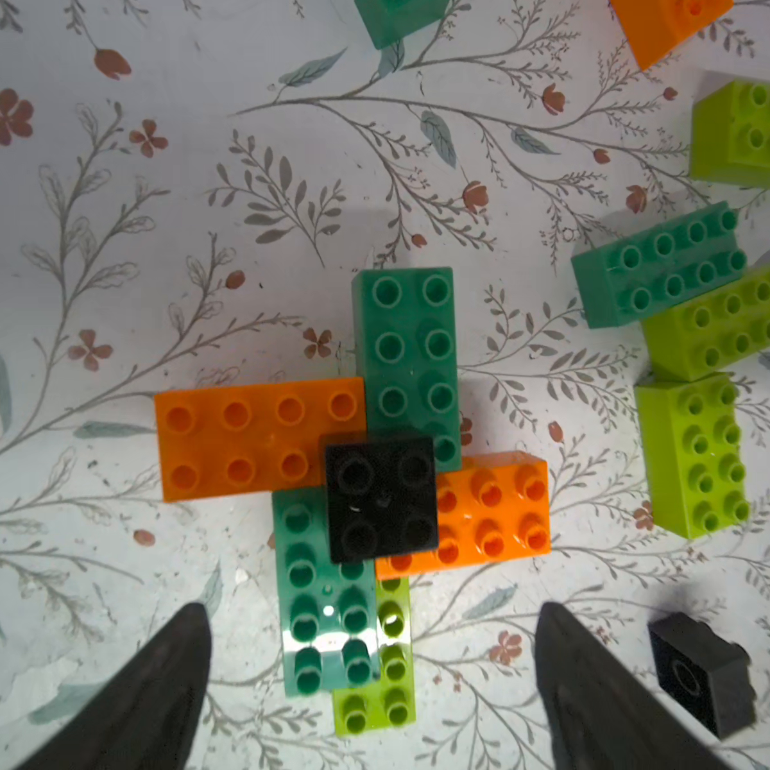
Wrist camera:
What advance is still needed to bring the fingertips level with the lime green brick located at x=769, y=137? Use mm. A rough figure will do. Don't use digits.
one hundred forty-two millimetres
Please say if the lime green brick located at x=769, y=137 is on the left or right of the tool.
right
